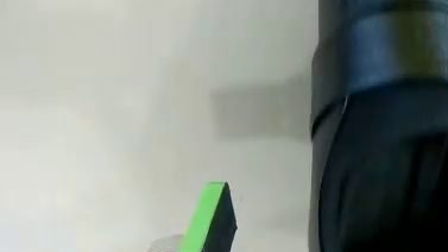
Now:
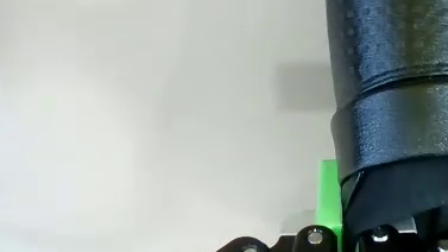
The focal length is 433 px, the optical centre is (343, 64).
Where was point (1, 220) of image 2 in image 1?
out of view
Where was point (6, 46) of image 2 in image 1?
out of view
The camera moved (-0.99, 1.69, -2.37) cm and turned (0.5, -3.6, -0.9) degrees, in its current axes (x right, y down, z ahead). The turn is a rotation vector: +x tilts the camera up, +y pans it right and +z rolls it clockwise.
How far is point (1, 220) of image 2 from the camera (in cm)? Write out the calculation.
In image 1: out of view, so can't triangulate
Depth by eye ≈ 26.8 cm
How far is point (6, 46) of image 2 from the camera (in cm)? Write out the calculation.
In image 1: out of view, so can't triangulate
Depth by eye ≈ 22.6 cm
